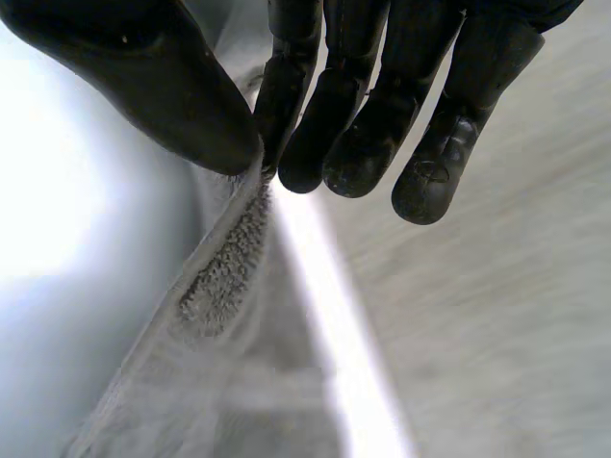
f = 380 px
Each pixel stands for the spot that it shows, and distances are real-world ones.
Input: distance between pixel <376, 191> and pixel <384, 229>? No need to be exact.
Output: Roughly 3 inches
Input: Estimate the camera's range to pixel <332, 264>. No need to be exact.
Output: Roughly 27 inches
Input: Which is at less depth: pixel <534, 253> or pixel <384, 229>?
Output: Pixel <534, 253>
